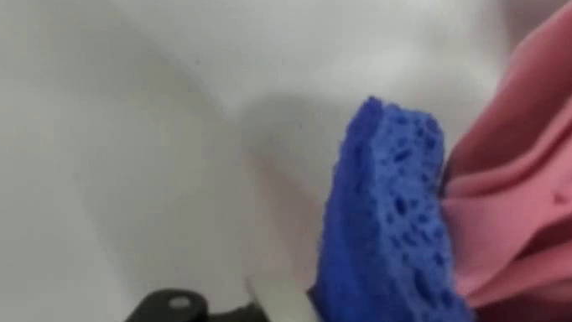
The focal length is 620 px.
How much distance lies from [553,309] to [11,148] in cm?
13.6

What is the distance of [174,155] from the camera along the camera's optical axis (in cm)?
21.5

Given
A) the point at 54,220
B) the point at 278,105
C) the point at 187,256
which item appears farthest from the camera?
the point at 278,105

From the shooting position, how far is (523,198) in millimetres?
119

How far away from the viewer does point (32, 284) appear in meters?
0.152

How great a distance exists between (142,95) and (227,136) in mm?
46

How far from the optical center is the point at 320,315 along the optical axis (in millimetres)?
111

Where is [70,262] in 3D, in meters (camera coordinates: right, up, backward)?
(-0.059, -0.028, -0.164)

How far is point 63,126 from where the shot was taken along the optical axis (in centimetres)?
17.8

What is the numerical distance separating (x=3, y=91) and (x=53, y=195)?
31mm

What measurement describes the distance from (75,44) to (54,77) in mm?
17

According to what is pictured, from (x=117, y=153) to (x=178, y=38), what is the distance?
0.179 feet

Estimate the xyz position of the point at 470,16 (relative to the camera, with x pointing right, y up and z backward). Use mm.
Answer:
(61, 48, -213)

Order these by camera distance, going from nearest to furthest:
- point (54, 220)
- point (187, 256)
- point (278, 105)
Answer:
point (54, 220) < point (187, 256) < point (278, 105)

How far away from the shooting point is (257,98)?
24.2 cm

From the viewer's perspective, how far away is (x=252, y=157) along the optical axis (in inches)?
10.04

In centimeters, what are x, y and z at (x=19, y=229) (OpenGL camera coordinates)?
(-6.9, -1.8, -15.4)

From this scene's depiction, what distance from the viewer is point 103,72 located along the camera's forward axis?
199 millimetres

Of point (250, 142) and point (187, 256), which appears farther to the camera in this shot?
point (250, 142)

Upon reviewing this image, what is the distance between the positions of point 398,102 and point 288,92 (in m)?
0.042

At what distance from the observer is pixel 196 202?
21.8 centimetres

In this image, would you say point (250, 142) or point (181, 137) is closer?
point (181, 137)

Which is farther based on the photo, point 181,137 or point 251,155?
point 251,155
